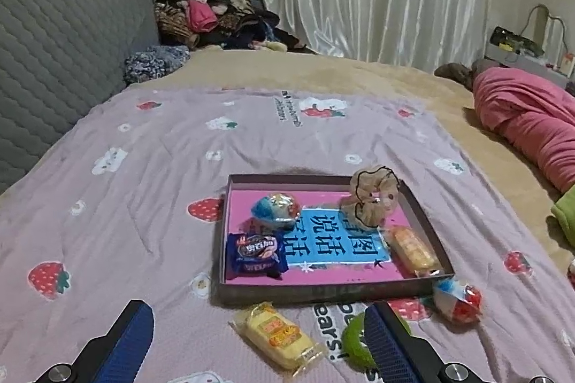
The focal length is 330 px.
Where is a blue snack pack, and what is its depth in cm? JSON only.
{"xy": [250, 255], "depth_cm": 40.8}
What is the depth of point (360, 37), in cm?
231.8
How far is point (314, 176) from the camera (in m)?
0.548
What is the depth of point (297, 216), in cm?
47.0
